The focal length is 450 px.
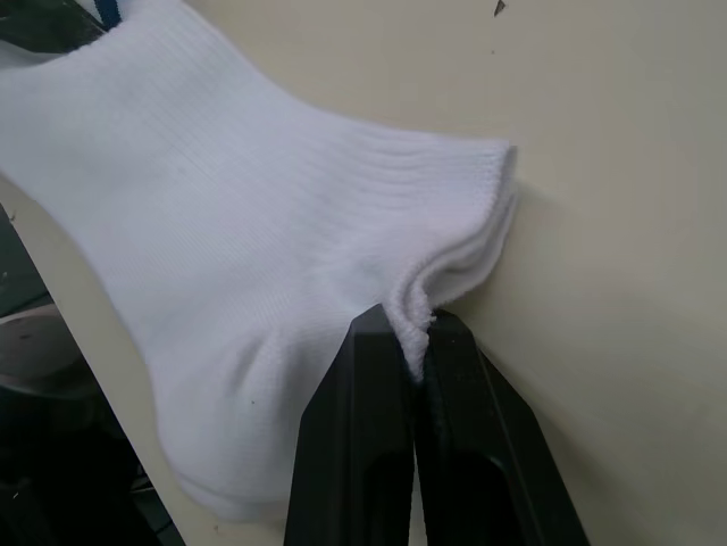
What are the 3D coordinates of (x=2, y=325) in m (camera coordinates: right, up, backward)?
(-0.244, -0.037, -0.296)

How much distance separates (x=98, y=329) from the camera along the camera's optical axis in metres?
0.149

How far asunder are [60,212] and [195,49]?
7.4 centimetres

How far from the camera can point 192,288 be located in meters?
0.119

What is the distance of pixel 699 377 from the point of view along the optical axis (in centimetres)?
8.8

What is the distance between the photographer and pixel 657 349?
3.59 inches

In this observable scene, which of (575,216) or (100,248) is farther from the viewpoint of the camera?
(100,248)

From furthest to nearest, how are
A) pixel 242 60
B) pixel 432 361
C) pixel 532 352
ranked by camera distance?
pixel 242 60, pixel 532 352, pixel 432 361

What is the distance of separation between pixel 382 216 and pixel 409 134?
0.070 ft

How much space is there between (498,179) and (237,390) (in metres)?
0.069

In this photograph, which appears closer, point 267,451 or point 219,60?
point 267,451

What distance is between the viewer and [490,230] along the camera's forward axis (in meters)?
0.092

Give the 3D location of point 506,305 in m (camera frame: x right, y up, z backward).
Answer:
(0.031, -0.007, -0.096)

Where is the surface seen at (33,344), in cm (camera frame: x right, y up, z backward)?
(-22.1, -4.9, -29.2)

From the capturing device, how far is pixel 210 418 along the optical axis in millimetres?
91

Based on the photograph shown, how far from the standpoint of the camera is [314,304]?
98 millimetres

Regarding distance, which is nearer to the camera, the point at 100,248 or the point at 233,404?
the point at 233,404

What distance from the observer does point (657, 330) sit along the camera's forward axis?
0.302 ft

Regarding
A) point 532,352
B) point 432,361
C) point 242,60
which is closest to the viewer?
point 432,361

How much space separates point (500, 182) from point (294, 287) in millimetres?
51

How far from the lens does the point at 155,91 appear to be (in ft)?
0.469

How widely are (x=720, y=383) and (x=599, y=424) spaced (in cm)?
2.4

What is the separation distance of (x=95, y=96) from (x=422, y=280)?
13.5cm
